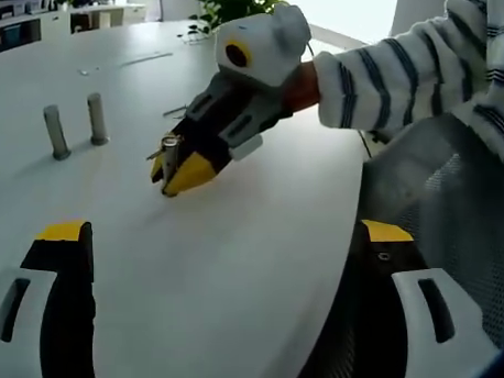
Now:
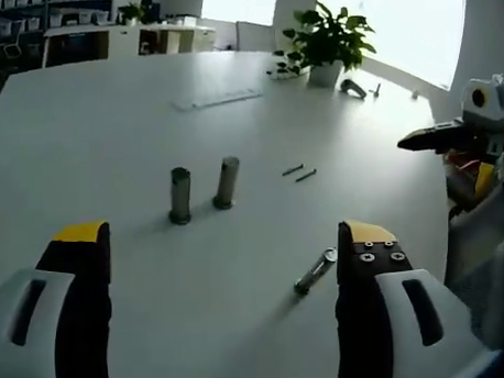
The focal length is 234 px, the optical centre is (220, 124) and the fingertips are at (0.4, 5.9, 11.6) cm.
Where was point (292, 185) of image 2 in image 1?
[168, 121]
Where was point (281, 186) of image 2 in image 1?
[158, 123]
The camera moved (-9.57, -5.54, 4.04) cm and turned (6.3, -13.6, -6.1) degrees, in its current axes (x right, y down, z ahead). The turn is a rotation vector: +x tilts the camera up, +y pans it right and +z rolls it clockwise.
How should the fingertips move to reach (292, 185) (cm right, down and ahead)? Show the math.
Match in image 1: (168, 121)
Lens distortion: small
Corrected for the turn = (168, 121) rotated by (-6.3, 13.6, 6.1) degrees = (223, 144)
Parallax in x = 223 − 292 = -69 px
Pixels from centre = 223 − 220 = 3 px
Depth = (focal length × move right − pixels from centre × move ahead) ÷ parallax = (234 × (-9.57) − 3 × 4.04) ÷ (-69) = (-2239.38 − 12.12) ÷ (-69) = -2251.5 ÷ (-69) = 32.6 cm
Right of the camera ≈ 10.6 cm
Down from the camera ≈ 8.9 cm
From the fingertips = (right, down, depth) − fingertips = (10.6, 8.9, 32.6) − (0.4, 5.9, 11.6) = (10.2, 3.0, 21.0) cm
Between the fingers? no
